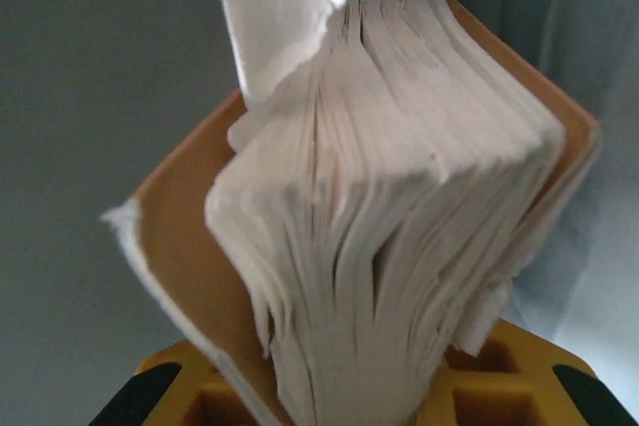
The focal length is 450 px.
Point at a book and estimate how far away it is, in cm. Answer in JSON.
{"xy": [389, 220], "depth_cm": 5.2}
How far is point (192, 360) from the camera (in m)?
0.06
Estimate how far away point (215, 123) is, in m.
0.07
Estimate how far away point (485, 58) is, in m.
0.07
